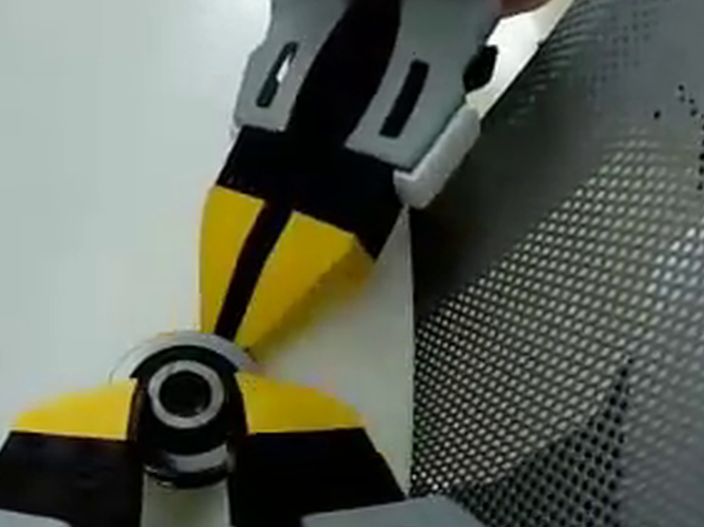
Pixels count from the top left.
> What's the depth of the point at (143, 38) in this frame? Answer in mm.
255
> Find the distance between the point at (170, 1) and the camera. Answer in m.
0.287
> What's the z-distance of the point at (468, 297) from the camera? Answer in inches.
7.8
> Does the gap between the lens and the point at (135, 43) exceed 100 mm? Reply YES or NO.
YES
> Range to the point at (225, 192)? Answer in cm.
15.5
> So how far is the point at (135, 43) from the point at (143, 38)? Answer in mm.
6
